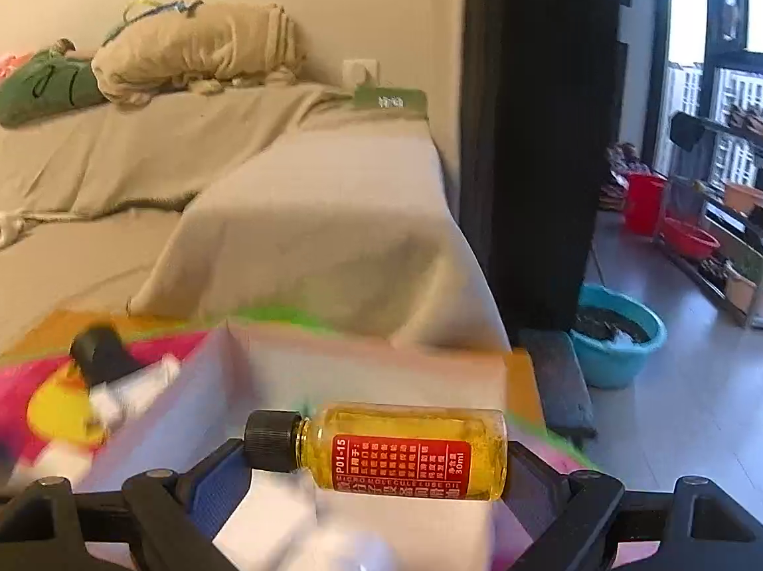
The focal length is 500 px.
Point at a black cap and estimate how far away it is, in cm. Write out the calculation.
Position in the image: (263, 457)
Endpoints: (244, 437), (296, 442)
Size in the image = sqrt((296 - 244)^2 + (442 - 437)^2) = 52 px
True size: about 1.3 cm
Depth = focal length * true size / size in the image = 500 * 1.3 / 52 = 12.5 cm
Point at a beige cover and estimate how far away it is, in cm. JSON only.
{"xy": [226, 40], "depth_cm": 87.4}
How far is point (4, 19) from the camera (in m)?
0.97
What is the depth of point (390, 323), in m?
0.46
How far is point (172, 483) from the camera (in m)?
0.09
